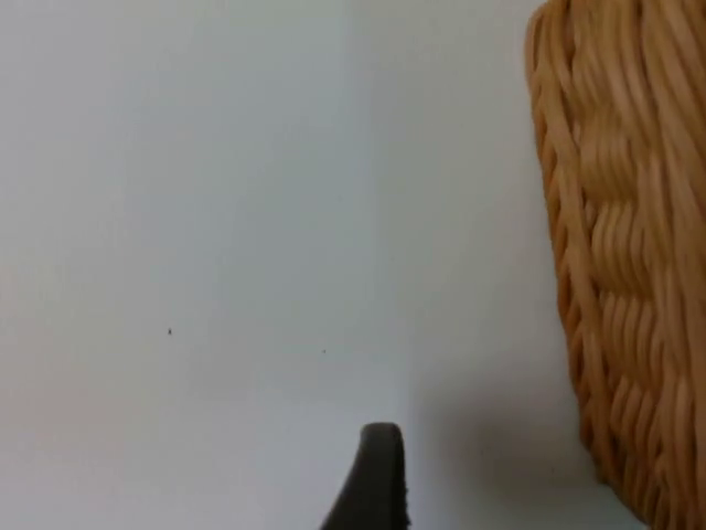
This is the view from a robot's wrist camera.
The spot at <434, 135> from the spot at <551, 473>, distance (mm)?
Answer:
91
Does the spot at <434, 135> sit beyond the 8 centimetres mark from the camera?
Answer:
Yes.
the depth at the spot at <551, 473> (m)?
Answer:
0.175
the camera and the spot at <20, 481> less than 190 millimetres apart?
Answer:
Yes.
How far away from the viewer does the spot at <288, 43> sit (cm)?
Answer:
15.7
